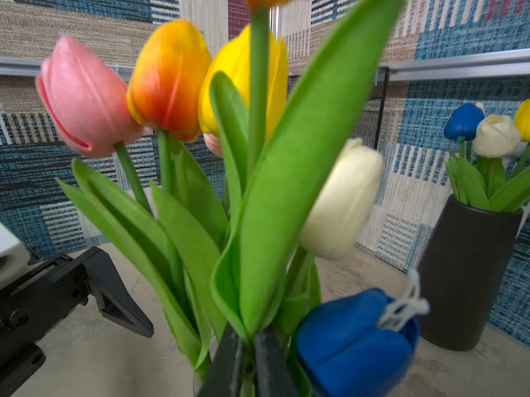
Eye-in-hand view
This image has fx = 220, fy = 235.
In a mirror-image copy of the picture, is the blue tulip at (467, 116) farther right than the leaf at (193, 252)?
no
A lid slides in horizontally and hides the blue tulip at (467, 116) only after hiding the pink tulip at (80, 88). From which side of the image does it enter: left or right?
left
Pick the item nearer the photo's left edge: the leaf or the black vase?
the leaf
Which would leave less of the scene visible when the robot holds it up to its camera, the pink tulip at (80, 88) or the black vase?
the black vase
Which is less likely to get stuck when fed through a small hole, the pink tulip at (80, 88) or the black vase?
the pink tulip
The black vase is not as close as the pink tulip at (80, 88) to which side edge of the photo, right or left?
left
